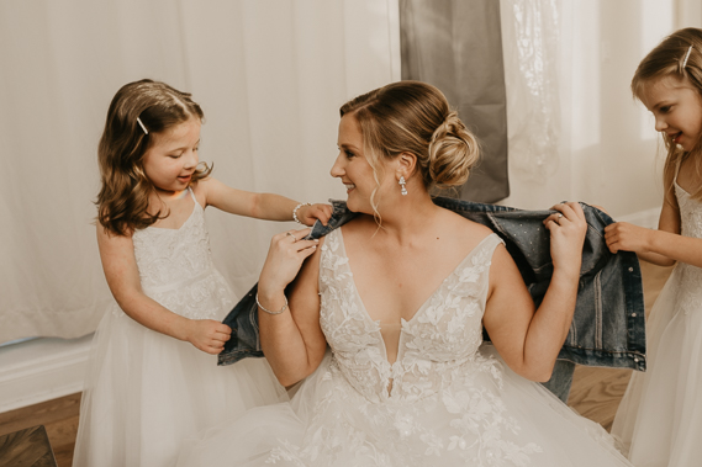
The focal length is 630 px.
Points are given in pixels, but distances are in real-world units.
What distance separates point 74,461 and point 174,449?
417 millimetres

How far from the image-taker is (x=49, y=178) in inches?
103

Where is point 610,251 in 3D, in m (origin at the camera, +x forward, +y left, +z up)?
(1.41, -0.59, -0.04)

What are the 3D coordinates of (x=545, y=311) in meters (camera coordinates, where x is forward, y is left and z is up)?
(1.32, -0.41, -0.16)

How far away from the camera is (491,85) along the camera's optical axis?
3682 millimetres

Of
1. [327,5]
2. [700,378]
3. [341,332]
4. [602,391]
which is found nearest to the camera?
[341,332]

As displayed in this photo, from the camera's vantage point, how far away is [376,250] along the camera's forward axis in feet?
4.67

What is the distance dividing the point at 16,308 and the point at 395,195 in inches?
77.3

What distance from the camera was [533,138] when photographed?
13.0ft

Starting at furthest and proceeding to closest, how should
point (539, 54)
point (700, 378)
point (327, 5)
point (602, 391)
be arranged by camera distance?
point (539, 54), point (327, 5), point (602, 391), point (700, 378)

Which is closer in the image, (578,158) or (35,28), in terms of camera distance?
(35,28)

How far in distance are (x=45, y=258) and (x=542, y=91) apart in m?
2.95

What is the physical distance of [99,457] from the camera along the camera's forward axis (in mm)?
1837

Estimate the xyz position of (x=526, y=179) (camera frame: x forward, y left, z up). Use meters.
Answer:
(4.08, -1.15, 0.36)

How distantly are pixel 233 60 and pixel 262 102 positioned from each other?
0.23m

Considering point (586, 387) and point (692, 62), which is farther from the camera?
point (586, 387)

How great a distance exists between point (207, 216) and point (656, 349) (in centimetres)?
192

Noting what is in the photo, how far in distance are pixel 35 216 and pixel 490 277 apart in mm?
2016

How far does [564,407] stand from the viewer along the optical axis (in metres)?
1.47

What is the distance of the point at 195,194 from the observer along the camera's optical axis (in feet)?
6.49

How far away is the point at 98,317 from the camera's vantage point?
2773 millimetres

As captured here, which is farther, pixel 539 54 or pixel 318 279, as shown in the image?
pixel 539 54

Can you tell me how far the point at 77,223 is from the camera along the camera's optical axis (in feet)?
8.77
